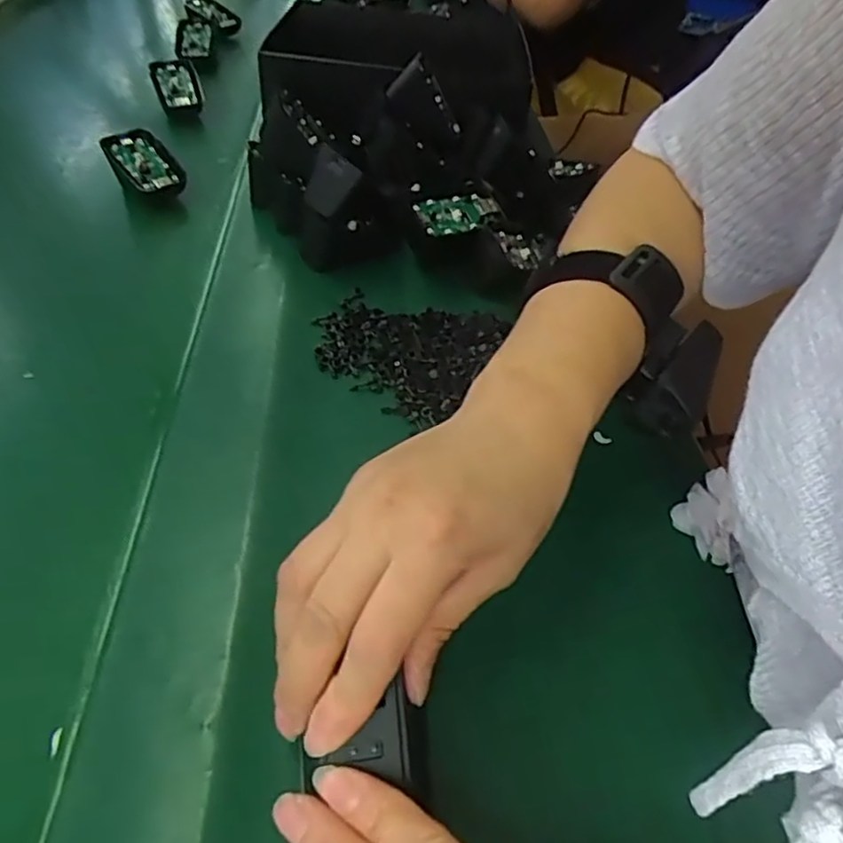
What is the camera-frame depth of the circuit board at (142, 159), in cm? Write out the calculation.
Opposite edges: (129, 131), (176, 196)
Physical size across the view ≈ 6.4 cm
Size in the image = √((176 − 129)² + (196 − 131)²) = 80 px
Focal length ≈ 640 px
Distance from the camera = focal length × physical size ÷ size in the image = 640 × 6.4 ÷ 80 = 51.2 cm
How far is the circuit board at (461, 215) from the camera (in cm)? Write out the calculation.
Opposite edges: (418, 219), (500, 209)
Physical size across the view ≈ 5.9 cm
Size in the image = √((500 − 418)² + (219 − 209)²) = 83 px
Distance from the camera = focal length × physical size ÷ size in the image = 640 × 5.9 ÷ 83 = 45.5 cm
